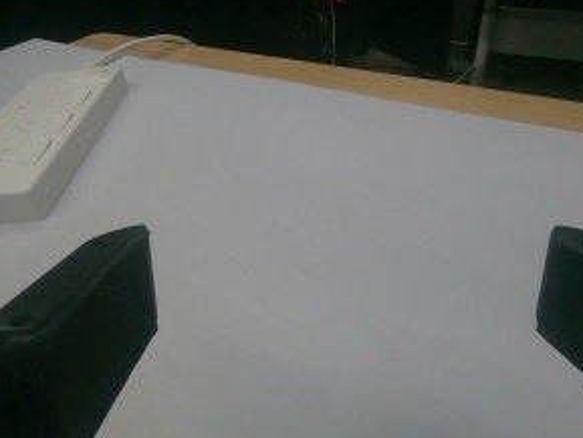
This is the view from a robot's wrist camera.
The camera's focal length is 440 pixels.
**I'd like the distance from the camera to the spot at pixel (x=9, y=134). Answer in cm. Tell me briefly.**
Somewhere near 35.1 cm.

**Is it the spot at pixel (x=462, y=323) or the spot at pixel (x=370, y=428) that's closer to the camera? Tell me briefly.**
The spot at pixel (x=370, y=428), I think.

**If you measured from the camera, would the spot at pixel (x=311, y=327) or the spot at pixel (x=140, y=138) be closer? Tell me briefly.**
Closer: the spot at pixel (x=311, y=327)

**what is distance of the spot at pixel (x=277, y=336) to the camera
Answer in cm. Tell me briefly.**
Roughly 21.5 cm from the viewpoint.

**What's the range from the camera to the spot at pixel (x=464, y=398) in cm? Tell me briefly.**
About 18.5 cm from the camera.

